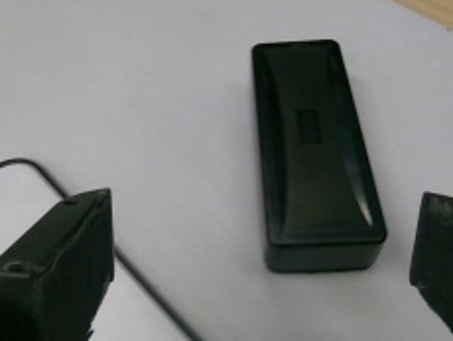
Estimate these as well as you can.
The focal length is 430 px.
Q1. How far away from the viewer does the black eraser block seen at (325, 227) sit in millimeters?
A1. 173 mm

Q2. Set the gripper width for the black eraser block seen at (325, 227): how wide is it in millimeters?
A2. 46 mm

